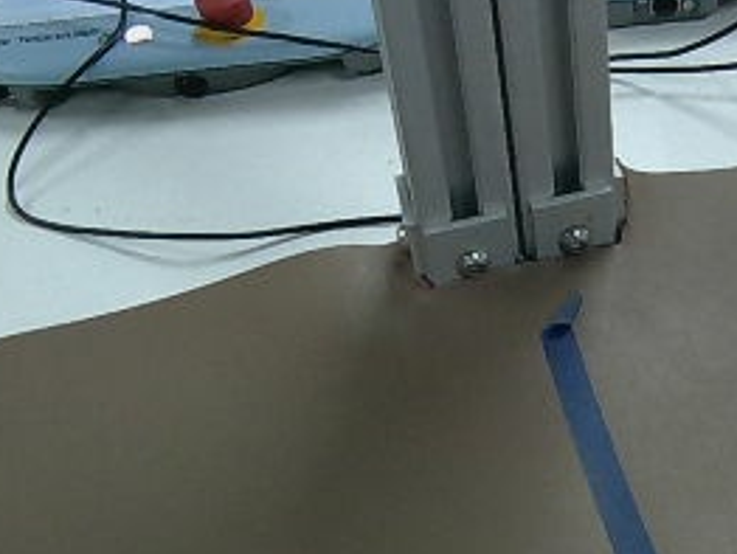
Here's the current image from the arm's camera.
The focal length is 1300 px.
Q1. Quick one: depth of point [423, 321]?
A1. The range from the camera to point [423, 321] is 0.398 metres.

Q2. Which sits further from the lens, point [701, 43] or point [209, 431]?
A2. Of point [209, 431] and point [701, 43], the one with the larger depth is point [701, 43].

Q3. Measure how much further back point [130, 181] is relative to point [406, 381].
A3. The range offset of point [130, 181] beyond point [406, 381] is 0.290 metres.

